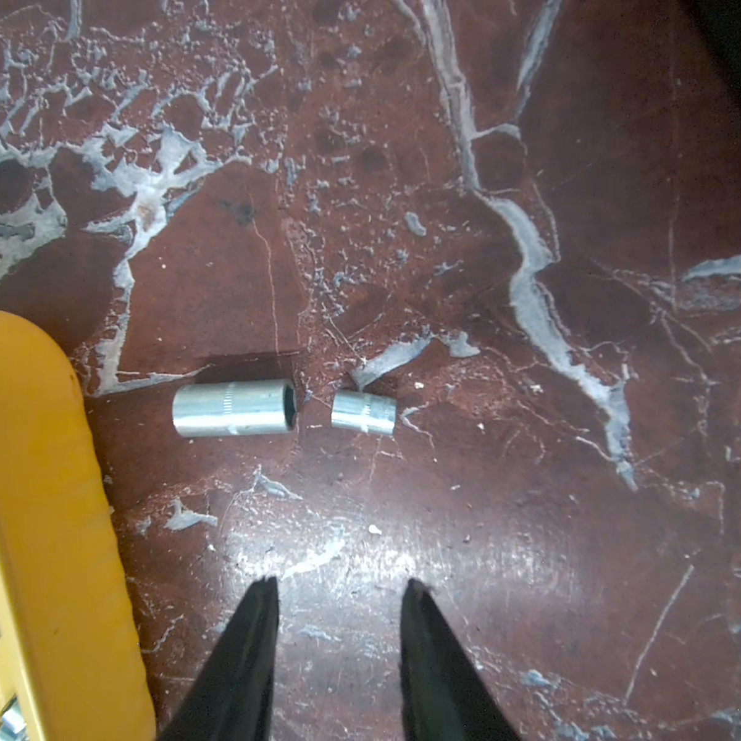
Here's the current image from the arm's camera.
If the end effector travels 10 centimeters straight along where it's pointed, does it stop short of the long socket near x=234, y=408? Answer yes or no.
no
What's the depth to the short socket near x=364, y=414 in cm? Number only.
15.8
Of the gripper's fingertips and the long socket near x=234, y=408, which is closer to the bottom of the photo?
the gripper's fingertips
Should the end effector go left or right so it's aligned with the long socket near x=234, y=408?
left
